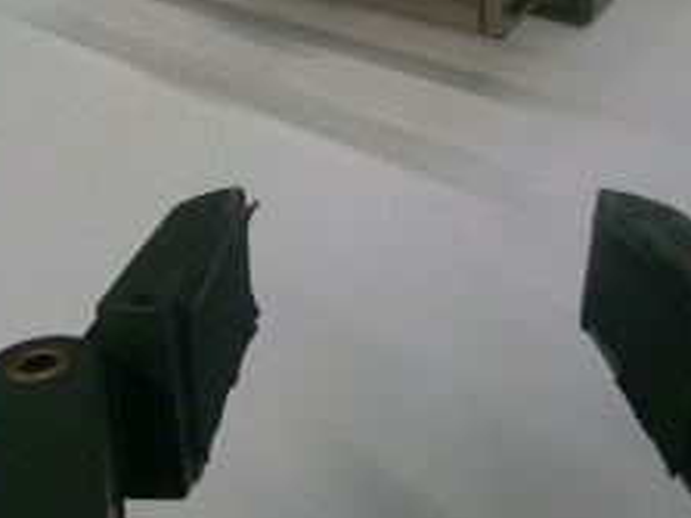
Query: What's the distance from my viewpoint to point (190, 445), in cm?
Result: Close to 7.8 centimetres.
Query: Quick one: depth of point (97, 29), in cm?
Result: 29.8 centimetres.
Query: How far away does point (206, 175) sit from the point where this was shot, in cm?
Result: 22.1 centimetres or so.
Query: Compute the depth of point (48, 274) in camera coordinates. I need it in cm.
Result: Its depth is about 20.4 centimetres.
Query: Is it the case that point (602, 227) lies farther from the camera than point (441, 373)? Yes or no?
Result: No
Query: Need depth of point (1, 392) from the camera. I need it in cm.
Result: Depth: 6.6 centimetres.
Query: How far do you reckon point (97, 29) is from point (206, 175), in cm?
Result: About 12.6 centimetres, straight-line.
